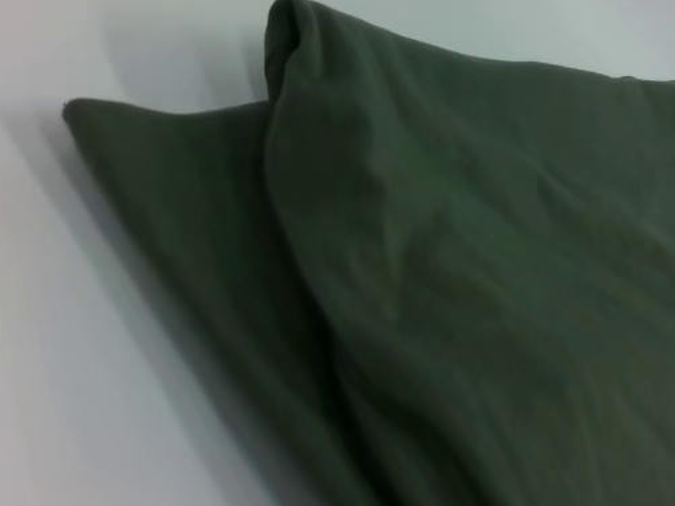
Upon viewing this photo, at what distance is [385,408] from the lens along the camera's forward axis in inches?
8.45

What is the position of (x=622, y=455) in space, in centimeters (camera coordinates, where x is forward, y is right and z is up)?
(24.5, 8.4, -6.0)

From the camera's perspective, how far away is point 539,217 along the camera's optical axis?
30.8 cm

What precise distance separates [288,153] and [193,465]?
9.5 cm

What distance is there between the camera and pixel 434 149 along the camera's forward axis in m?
0.292

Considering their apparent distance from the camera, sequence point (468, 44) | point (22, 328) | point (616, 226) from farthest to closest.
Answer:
1. point (468, 44)
2. point (616, 226)
3. point (22, 328)

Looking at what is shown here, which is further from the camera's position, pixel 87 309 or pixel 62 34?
pixel 62 34

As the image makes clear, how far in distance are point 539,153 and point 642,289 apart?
0.069m

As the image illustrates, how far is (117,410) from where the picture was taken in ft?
0.625

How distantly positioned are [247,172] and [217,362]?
6.8 cm

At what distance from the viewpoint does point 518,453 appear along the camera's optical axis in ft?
0.715

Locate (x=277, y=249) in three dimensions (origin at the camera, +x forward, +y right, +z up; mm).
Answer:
(243, -18, 1)

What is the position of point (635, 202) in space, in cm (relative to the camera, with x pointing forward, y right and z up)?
(37.0, 13.2, 2.2)

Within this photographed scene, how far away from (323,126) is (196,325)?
0.071 metres

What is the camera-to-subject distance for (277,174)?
24.0cm

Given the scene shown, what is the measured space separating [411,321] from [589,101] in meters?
0.204

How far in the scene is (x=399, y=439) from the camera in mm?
212

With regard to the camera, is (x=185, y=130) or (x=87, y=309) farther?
(x=185, y=130)

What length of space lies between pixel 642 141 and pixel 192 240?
260mm

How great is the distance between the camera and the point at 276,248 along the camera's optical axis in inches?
9.55

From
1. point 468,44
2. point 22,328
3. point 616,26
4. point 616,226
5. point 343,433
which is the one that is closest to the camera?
point 22,328

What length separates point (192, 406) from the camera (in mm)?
202

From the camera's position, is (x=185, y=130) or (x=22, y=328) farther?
(x=185, y=130)
